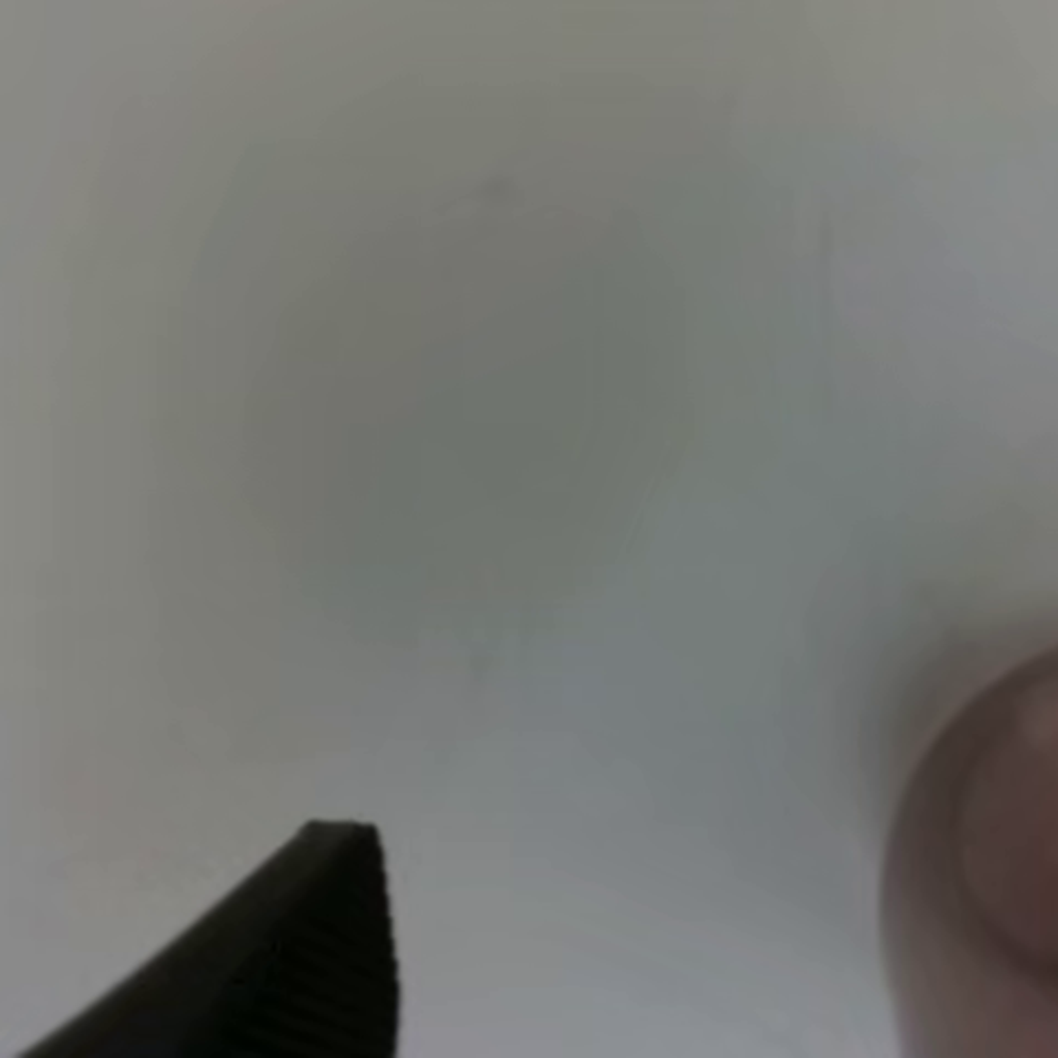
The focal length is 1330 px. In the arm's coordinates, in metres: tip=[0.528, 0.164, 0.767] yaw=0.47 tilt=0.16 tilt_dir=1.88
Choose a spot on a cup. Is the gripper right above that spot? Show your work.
Cup: pixel (1034, 816)
Where the gripper would land: (734, 721)
Offset right in the picture ≈ 0.034 m
Offset up in the picture ≈ -0.011 m
Picture right, in the arm's axes = (cos(yaw), sin(yaw)) = (cos(0.47), sin(0.47)) = (0.892, 0.453)
Picture up, in the arm's axes = (-sin(yaw), cos(yaw)) = (-0.453, 0.892)
Move = offset right * picture right + offset up * picture up = 0.034 * (0.892, 0.453) + (-0.011) * (-0.453, 0.892) = (0.035, 0.006) m
New position = tip + move = (0.528, 0.164) + (0.035, 0.006) = (0.563, 0.170) m
Length of the move = sqrt(0.035^2 + 0.006^2) = 0.036 m
Lined up (within 0.02 m)? 0.036 >= 0.02, so no
